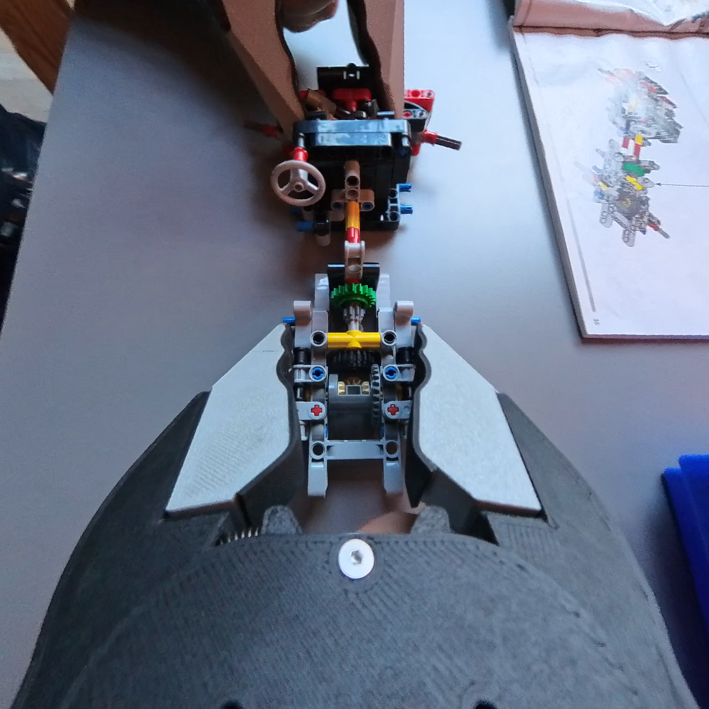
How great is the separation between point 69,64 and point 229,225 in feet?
0.584

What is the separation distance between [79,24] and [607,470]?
17.72 inches

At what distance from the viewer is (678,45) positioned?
236mm

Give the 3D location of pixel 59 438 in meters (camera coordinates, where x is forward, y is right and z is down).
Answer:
(0.140, -0.139, 0.040)

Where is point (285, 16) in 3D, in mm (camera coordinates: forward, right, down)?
(182, -42, -206)

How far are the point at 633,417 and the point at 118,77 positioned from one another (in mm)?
386

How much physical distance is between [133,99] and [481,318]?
0.888 feet

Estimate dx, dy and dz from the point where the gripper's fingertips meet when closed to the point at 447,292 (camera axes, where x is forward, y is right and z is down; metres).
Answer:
(0.019, 0.054, -0.022)

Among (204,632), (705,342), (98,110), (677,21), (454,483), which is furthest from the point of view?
(677,21)

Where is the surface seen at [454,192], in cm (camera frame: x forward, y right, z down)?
(19.2, 6.5, -10.5)

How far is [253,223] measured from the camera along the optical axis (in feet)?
0.587

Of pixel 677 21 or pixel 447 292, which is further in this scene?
pixel 677 21

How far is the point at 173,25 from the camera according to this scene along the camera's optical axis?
223mm

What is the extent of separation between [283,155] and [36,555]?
24.2 centimetres

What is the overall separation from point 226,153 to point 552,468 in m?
0.238

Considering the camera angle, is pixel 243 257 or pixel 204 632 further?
pixel 243 257

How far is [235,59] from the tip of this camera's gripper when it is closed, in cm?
22.8

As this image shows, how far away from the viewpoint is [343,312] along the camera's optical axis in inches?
5.64

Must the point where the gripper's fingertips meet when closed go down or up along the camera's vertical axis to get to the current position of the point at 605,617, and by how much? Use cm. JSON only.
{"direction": "down", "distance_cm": 5.5}

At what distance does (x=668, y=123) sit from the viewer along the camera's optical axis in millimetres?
212

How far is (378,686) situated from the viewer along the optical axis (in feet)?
0.124

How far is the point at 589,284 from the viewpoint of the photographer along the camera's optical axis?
17.2cm

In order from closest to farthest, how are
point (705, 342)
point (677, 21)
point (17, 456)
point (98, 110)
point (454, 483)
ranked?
point (454, 483) < point (17, 456) < point (705, 342) < point (98, 110) < point (677, 21)

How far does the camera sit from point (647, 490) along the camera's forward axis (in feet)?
0.479

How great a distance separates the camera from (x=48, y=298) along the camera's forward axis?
0.159 meters

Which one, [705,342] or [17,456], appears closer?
[17,456]

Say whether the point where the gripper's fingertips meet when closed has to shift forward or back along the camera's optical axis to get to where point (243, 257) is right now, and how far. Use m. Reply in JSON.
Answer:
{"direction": "forward", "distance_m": 0.019}
